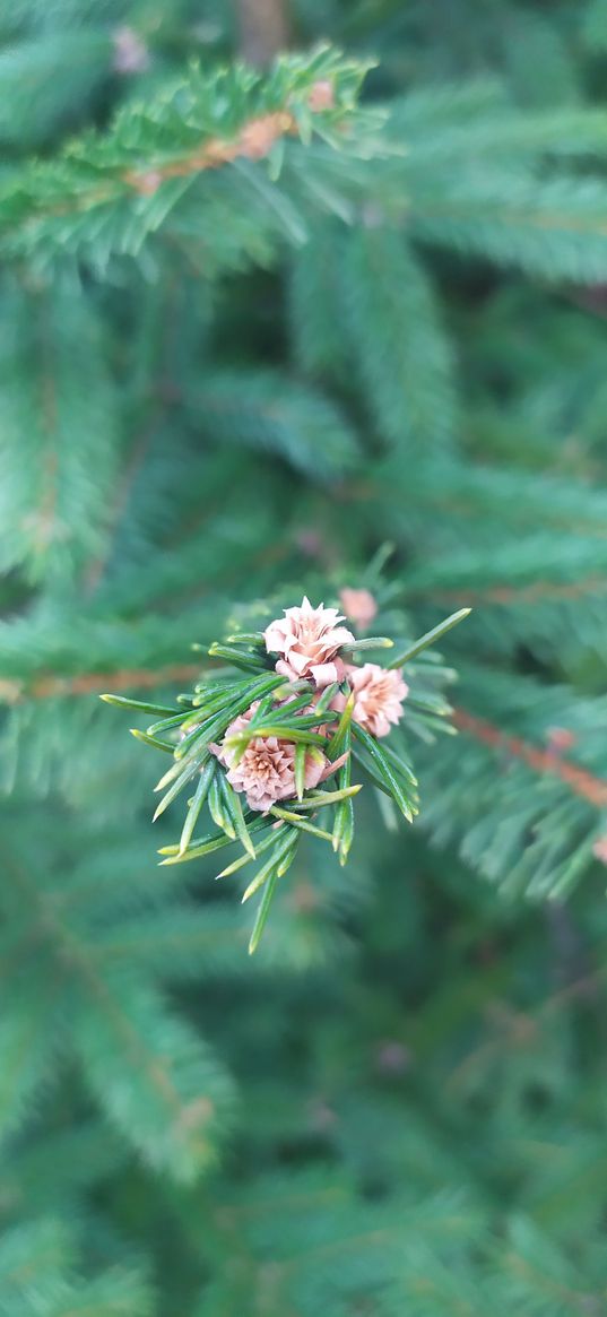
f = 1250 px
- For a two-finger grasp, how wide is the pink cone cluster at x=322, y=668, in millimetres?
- 19 millimetres.
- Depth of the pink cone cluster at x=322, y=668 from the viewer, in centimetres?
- 15.7 centimetres.
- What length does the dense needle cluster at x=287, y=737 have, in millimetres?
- 47 millimetres.
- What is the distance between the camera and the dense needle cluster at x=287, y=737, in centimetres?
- 14.5 centimetres.
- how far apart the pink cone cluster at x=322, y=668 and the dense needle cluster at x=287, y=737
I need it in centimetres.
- 1.5 centimetres.
